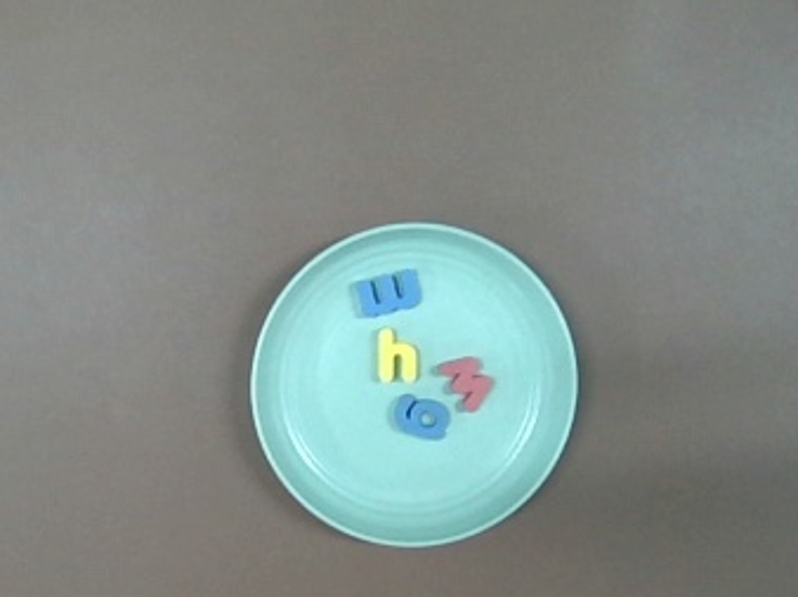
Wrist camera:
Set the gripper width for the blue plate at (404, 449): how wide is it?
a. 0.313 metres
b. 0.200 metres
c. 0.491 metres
b
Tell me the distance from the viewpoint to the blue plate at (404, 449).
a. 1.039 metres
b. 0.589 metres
b
